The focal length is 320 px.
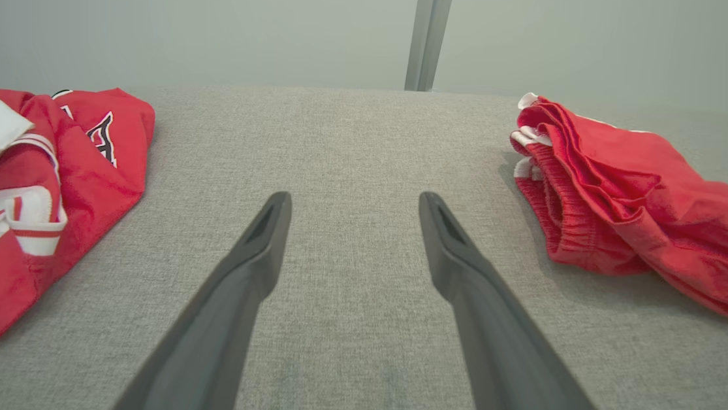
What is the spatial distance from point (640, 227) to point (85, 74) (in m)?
0.959

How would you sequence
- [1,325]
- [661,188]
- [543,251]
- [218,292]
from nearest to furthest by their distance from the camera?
[218,292], [1,325], [661,188], [543,251]

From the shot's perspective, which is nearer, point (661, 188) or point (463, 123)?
point (661, 188)

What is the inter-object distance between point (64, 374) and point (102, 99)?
0.230 metres

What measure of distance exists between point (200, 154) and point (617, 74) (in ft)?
3.086

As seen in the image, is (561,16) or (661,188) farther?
(561,16)

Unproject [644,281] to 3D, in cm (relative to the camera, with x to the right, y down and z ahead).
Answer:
(17.8, 4.9, 21.0)

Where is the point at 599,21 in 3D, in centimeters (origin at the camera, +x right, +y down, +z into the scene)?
(51.4, -39.8, 68.1)

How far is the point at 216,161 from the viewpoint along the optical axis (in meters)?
0.261

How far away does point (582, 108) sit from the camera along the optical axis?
0.419 metres

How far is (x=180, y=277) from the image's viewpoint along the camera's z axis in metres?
0.182

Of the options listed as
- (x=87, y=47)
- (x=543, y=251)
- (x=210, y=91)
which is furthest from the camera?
(x=87, y=47)

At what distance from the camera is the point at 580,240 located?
188mm

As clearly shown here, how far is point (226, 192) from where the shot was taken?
23.4 cm

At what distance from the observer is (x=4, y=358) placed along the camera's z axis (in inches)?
5.61

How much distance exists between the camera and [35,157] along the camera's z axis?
193 mm

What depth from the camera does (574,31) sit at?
0.692 metres

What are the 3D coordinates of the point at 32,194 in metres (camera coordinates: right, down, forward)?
(-0.196, -0.005, 0.171)

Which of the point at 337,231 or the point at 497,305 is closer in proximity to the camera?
the point at 497,305

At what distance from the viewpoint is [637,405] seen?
0.533 feet

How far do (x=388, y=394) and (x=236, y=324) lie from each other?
0.116 metres

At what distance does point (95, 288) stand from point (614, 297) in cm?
30.5

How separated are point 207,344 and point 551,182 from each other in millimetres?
221
